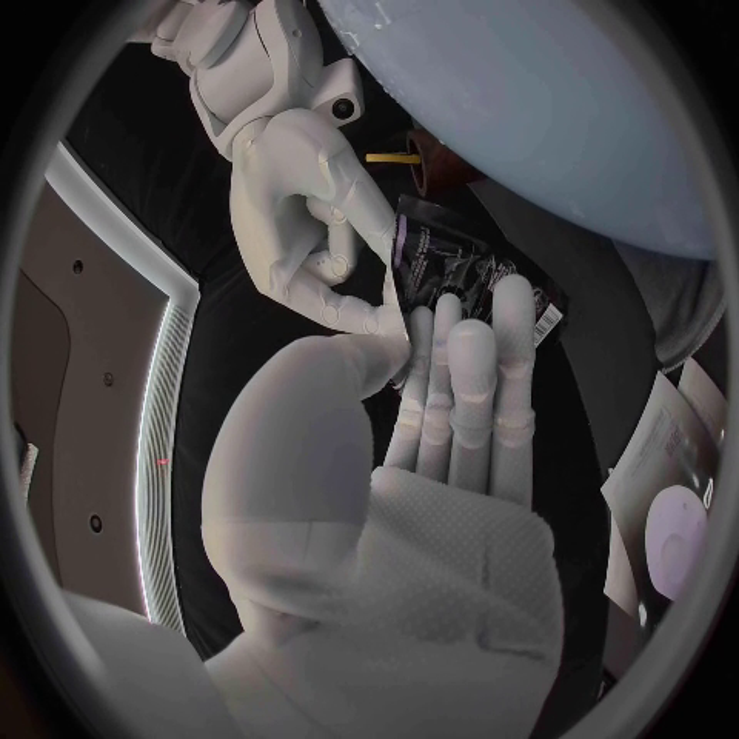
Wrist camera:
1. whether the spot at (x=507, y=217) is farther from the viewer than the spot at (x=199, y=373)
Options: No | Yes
No
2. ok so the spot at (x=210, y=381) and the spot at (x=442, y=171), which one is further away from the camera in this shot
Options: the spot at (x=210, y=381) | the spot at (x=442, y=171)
the spot at (x=210, y=381)
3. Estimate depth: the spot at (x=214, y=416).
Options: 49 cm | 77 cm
77 cm
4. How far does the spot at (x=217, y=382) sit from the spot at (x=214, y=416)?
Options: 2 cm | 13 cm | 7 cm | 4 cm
13 cm
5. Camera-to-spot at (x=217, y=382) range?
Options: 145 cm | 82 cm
82 cm
